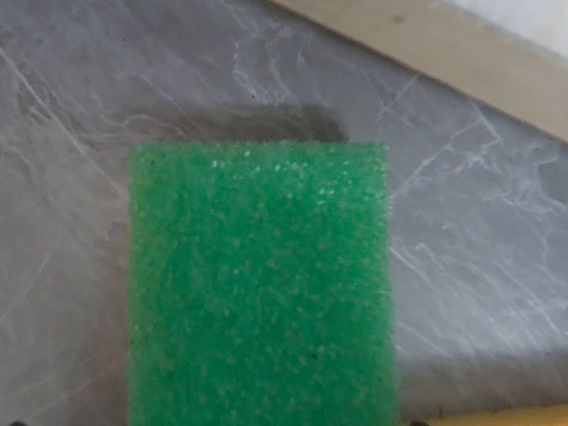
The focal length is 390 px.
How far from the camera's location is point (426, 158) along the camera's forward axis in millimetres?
135

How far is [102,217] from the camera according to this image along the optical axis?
0.111m

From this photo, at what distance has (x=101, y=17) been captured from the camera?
0.118m

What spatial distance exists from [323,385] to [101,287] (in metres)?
0.067

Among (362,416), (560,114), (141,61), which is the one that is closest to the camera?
(560,114)

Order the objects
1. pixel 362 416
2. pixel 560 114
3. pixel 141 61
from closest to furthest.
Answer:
pixel 560 114
pixel 362 416
pixel 141 61

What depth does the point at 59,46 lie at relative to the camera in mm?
114

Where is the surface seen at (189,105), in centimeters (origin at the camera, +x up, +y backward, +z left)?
(3.2, -12.1, 3.1)

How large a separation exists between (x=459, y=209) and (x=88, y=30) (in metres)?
0.129

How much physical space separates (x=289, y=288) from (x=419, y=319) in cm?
4.9

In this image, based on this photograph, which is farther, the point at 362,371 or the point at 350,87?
the point at 350,87

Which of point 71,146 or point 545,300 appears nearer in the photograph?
point 71,146

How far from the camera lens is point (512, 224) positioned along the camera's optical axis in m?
0.138

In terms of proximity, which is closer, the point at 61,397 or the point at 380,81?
the point at 61,397

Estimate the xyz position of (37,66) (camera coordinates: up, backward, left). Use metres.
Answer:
(0.043, -0.112, 0.077)

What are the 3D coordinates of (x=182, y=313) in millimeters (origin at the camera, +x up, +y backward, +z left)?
(-23, -93, 26)

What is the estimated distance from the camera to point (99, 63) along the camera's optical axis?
0.116 meters

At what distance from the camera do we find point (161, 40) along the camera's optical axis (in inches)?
4.78

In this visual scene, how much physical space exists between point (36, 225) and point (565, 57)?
125mm

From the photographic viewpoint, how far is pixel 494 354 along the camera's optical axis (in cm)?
13.1

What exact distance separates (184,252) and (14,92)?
7.4 centimetres

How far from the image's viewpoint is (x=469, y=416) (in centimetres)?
12.5
